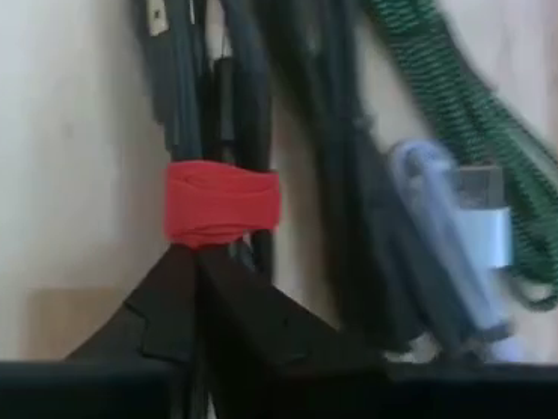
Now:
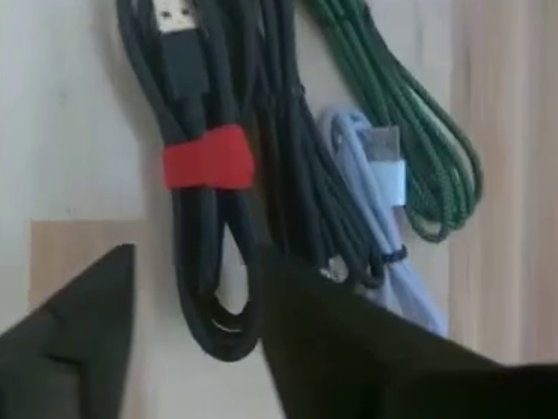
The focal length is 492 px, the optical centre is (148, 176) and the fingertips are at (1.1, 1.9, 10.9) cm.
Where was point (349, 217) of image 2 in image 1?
[434, 282]
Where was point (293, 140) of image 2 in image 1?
[359, 186]
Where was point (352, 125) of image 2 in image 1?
[432, 164]
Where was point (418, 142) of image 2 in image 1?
[515, 183]
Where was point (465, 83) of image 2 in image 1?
out of view
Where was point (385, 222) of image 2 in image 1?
[481, 288]
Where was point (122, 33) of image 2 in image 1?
[139, 44]
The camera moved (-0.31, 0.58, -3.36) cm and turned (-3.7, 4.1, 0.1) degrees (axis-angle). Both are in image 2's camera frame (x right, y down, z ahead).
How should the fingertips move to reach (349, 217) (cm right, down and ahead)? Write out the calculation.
In image 1: (434, 282)
Lens distortion: small
With the camera's turn undone = (434, 282) rotated by (3.7, -4.1, -0.1) degrees = (386, 245)
Disparity in x = 386 − 349 = 37 px
Pixels from centre = 386 − 148 = 238 px
Depth = (focal length × move right − pixels from centre × move ahead) ÷ disparity = (492 × (-0.31) − 238 × (-3.36)) ÷ 37 = (-152.52 − (-799.68)) ÷ 37 = 647.16 ÷ 37 = 17.5 cm
Right of the camera = (x − centre x) × depth ÷ focal length = (349 − 148) × 17.5 ÷ 492 = 7.1 cm
Down from the camera = (y − centre y) × depth ÷ focal length = (217 − 176) × 17.5 ÷ 492 = 1.5 cm
Offset = (right, down, depth) − fingertips = (7.1, 1.5, 17.5) − (1.1, 1.9, 10.9) = (6.0, -0.4, 6.6) cm
Would the fingertips close on that exact spot? no
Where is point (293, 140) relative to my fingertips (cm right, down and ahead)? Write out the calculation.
In image 1: (359, 186)
Lens distortion: small
With the camera's turn undone = (359, 186) rotated by (3.7, -4.1, -0.1) degrees = (319, 154)
Disparity in x = 319 − 293 = 26 px
Pixels from centre = 319 − 148 = 171 px
Depth = (focal length × move right − pixels from centre × move ahead) ÷ disparity = (492 × (-0.31) − 171 × (-3.36)) ÷ 26 = (-152.52 − (-574.56)) ÷ 26 = 422.04 ÷ 26 = 16.2 cm
Right of the camera = (x − centre x) × depth ÷ focal length = (293 − 148) × 16.2 ÷ 492 = 4.8 cm
Down from the camera = (y − centre y) × depth ÷ focal length = (140 − 176) × 16.2 ÷ 492 = -1.2 cm
Offset = (right, down, depth) − fingertips = (4.8, -1.2, 16.2) − (1.1, 1.9, 10.9) = (3.7, -3.1, 5.3) cm
Would the fingertips close on that exact spot? no
